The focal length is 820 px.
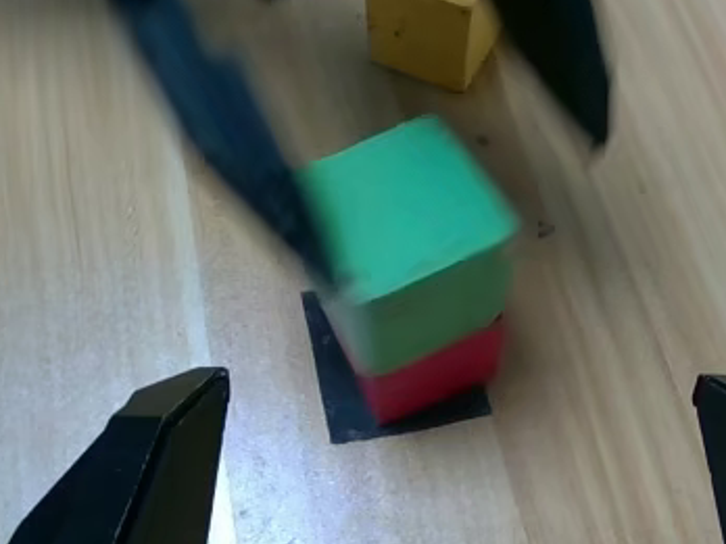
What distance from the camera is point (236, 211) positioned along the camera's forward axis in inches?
11.34

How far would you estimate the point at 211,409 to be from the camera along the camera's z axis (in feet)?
0.383

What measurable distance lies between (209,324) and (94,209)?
0.208 feet

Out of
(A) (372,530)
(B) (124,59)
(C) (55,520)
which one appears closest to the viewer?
(C) (55,520)

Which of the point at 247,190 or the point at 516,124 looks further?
the point at 516,124

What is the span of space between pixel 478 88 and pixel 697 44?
86 mm

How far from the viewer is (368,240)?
7.23 inches

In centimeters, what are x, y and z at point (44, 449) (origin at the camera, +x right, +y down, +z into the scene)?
(-9.5, 5.3, 24.5)

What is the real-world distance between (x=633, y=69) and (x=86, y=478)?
27.6cm

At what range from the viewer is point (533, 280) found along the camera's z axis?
26.7cm

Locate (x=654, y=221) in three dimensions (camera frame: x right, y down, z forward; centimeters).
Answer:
(9.8, -1.7, 27.7)

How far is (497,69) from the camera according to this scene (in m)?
0.316

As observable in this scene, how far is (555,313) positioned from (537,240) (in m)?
0.028

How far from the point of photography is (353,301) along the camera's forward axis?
0.177 m

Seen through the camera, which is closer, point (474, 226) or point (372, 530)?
point (474, 226)

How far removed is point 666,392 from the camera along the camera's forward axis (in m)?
0.244

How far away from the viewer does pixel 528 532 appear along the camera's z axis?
0.224 metres

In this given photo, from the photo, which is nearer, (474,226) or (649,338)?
(474,226)

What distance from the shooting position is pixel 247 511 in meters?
0.232

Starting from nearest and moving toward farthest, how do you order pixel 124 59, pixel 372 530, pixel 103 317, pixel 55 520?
pixel 55 520 < pixel 372 530 < pixel 103 317 < pixel 124 59

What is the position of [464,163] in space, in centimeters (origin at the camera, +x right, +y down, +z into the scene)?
(2.3, -2.5, 19.3)

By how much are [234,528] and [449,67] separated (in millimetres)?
177

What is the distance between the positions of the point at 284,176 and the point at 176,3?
0.130 ft
